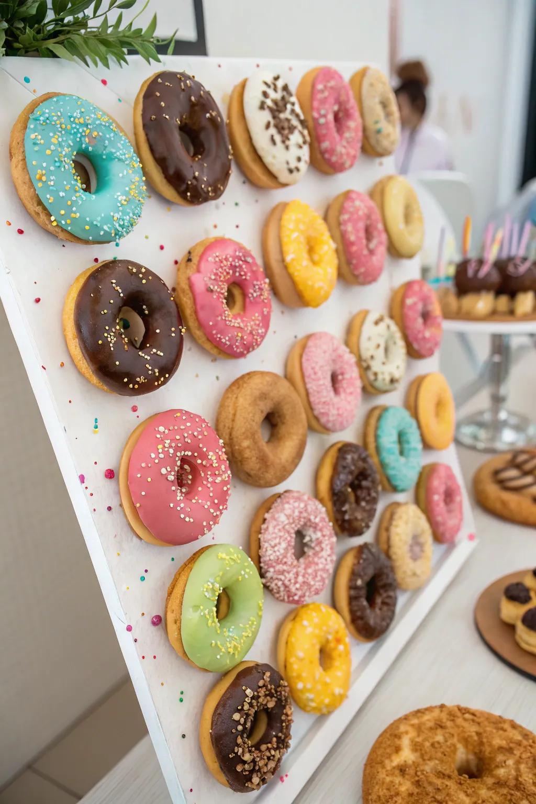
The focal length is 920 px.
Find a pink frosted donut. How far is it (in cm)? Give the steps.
Location: (178, 477)
Opposite edges: (172, 411), (181, 543)
Apparent size = √((181 − 172)² + (543 − 411)²) = 132 px
Real size ≈ 8.5 cm
Depth = focal length × real size ÷ apparent size = 920 × 8.5 ÷ 132 = 59.2 cm
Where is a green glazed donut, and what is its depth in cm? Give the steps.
Location: (201, 607)
Opposite edges: (204, 668), (225, 544)
Apparent size = √((225 − 204)² + (668 − 544)²) = 126 px
Real size ≈ 8.2 cm
Depth = focal length × real size ÷ apparent size = 920 × 8.2 ÷ 126 = 59.9 cm
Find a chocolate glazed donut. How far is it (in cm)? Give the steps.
Location: (198, 126)
Opposite edges: (164, 73), (210, 200)
Apparent size = √((210 − 164)² + (200 − 73)²) = 135 px
Real size ≈ 9.2 cm
Depth = focal length × real size ÷ apparent size = 920 × 9.2 ÷ 135 = 62.7 cm
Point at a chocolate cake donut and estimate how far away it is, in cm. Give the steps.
Location: (122, 327)
Opposite edges: (98, 265), (148, 391)
Apparent size = √((148 − 98)² + (391 − 265)²) = 136 px
Real size ≈ 8.4 cm
Depth = focal length × real size ÷ apparent size = 920 × 8.4 ÷ 136 = 56.8 cm
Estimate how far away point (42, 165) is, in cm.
53.6
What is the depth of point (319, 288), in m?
0.721
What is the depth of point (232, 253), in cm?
64.9
